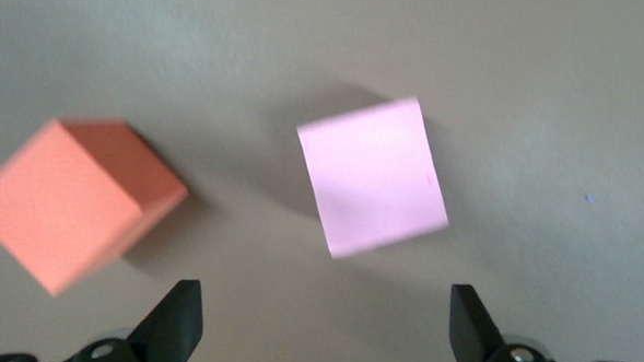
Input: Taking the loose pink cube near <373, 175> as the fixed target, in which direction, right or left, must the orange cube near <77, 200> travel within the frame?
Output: right
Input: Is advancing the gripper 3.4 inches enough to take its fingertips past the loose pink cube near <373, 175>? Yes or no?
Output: yes
